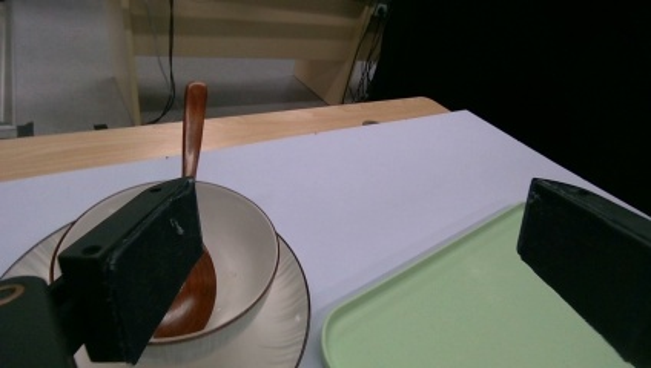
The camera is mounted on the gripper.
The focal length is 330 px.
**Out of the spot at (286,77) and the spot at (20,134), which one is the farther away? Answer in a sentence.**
The spot at (286,77) is further.

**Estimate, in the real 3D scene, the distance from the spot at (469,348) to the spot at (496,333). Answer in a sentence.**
I'd say 0.04 meters.

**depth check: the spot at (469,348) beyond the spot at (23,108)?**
No

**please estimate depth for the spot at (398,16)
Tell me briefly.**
1.49 meters or so.

